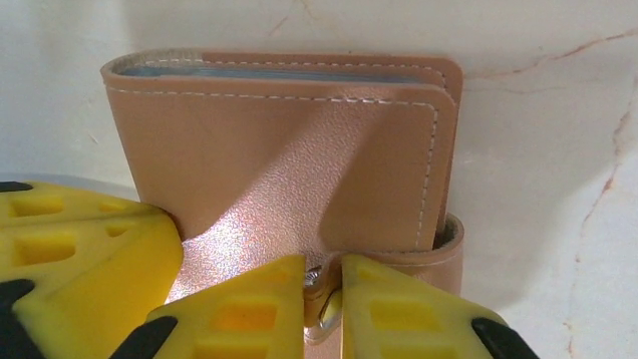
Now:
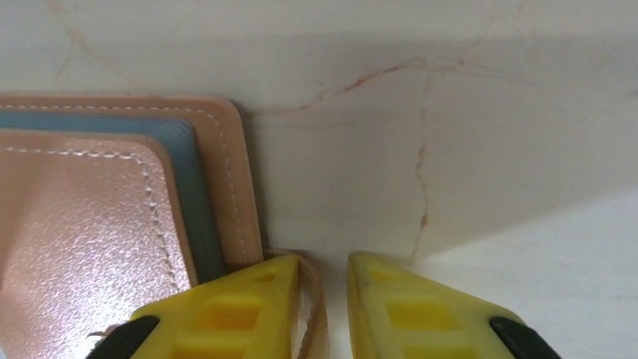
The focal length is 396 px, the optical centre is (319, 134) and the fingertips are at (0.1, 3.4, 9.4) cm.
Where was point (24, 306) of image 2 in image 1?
[209, 257]
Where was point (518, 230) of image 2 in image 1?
out of view
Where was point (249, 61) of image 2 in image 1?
[473, 25]
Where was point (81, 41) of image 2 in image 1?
[304, 1]
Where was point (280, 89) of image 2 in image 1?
[497, 53]
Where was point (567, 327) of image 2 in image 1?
out of view
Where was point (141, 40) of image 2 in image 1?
[368, 1]
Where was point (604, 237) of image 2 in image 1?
out of view
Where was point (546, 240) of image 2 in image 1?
out of view
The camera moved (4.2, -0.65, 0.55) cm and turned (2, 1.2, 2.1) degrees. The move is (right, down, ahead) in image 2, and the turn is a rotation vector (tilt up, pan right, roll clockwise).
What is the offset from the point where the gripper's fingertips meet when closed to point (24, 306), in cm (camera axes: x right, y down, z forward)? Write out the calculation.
Match in image 1: (209, 257)
Lens distortion: small
With the camera's turn undone = (209, 257) rotated by (-2, -1.2, -2.1) degrees = (204, 277)
Disparity in x = 204 - 24 = 180 px
Pixels from centre = 204 - 319 = -115 px
Depth = (focal length * move right - pixels from centre * move ahead) / disparity = (396 * 4.2 - (-115) * 0.55) / 180 = (1663.2 - (-63.25)) / 180 = 1726.45 / 180 = 9.6 cm
Right of the camera = (x - centre x) * depth / focal length = (24 - 319) * 9.6 / 396 = -7.2 cm
Down from the camera = (y - centre y) * depth / focal length = (306 - 134) * 9.6 / 396 = 4.2 cm
From the fingertips = (right, down, depth) - fingertips = (-7.2, 4.2, 9.6) - (0.1, 3.4, 9.4) = (-7.3, 0.8, 0.2) cm
Would closing now pinch that exact spot? no
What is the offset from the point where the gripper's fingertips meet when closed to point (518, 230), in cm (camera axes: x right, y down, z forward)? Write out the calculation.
Match in image 1: out of view, so can't triangulate
Depth ~ 8.2 cm
Right of the camera = (x - centre x) * depth / focal length = (518 - 319) * 8.2 / 396 = 4.1 cm
Down from the camera = (y - centre y) * depth / focal length = (230 - 134) * 8.2 / 396 = 2.0 cm
From the fingertips = (right, down, depth) - fingertips = (4.1, 2.0, 8.2) - (0.1, 3.4, 9.4) = (4.0, -1.4, -1.2) cm
Would closing now pinch that exact spot? maybe
